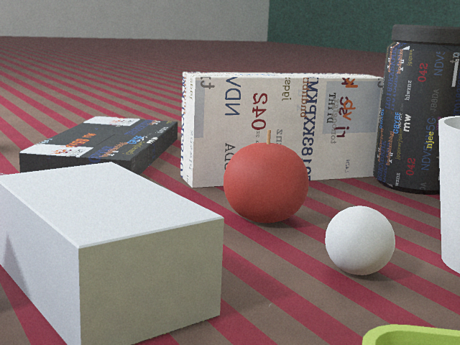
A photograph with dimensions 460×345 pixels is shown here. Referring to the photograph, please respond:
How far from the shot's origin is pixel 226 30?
3681 mm

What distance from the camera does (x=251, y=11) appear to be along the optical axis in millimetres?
3743

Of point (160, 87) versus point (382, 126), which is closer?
point (382, 126)

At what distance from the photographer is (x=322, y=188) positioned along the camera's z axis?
1.664 ft

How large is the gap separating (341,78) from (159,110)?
0.43 m

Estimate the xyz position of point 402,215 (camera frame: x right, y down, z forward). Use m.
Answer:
(0.133, 0.033, 0.446)

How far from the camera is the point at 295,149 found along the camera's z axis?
20.27 inches

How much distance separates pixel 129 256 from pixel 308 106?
304 mm

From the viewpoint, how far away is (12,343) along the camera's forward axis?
25.2 centimetres

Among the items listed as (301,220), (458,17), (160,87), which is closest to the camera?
(301,220)

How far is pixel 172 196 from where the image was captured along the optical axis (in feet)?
0.97

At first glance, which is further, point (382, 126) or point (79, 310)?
point (382, 126)

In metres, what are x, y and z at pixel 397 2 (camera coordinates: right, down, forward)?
(0.841, -0.856, 2.894)

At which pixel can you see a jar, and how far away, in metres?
(416, 106), 0.481 metres

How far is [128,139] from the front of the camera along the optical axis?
0.57m

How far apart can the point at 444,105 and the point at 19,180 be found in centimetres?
34.1

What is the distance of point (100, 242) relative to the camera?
233 millimetres

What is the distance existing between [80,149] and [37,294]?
0.835 feet
